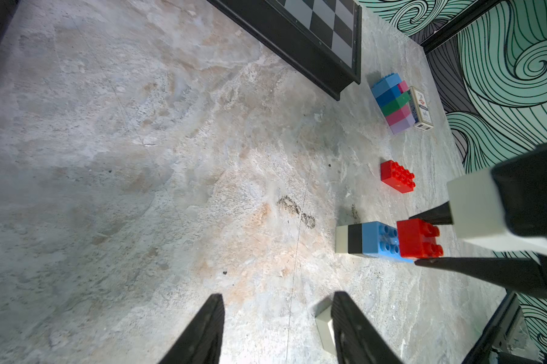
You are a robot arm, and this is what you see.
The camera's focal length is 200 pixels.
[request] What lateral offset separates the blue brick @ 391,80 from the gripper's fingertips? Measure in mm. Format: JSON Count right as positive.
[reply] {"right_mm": 219}
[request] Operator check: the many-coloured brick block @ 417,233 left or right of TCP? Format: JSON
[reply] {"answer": "right"}
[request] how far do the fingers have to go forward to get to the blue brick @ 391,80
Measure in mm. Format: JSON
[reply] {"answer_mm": 372}
